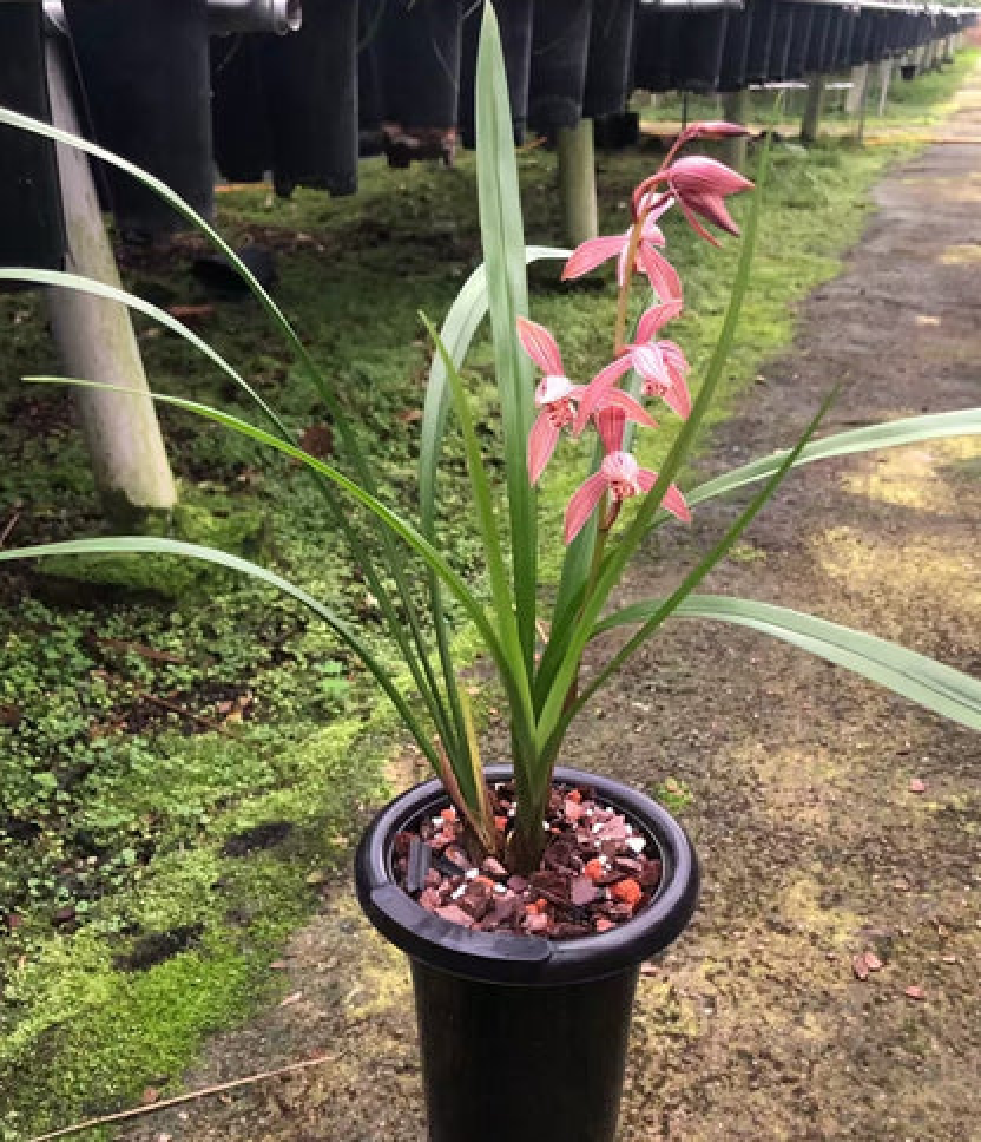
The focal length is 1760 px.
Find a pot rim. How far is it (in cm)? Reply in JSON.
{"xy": [508, 944], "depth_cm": 85.9}
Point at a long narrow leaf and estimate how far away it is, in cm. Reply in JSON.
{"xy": [508, 312], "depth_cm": 87.7}
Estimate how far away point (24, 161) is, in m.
1.272
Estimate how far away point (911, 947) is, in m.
1.211
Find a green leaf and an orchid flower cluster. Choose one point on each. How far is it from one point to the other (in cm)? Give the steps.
Green leaf: pixel (652, 499), depth ~ 79.8 cm
Orchid flower cluster: pixel (644, 350), depth ~ 78.2 cm
Offset across the image ~ 6.6 cm
Depth offset = 79.8 - 78.2 = 1.6 cm
Distance = sqrt(offset across the image**2 + depth offset**2) = sqrt(6.6**2 + 1.6**2) = 6.8 cm
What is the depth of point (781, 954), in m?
1.204
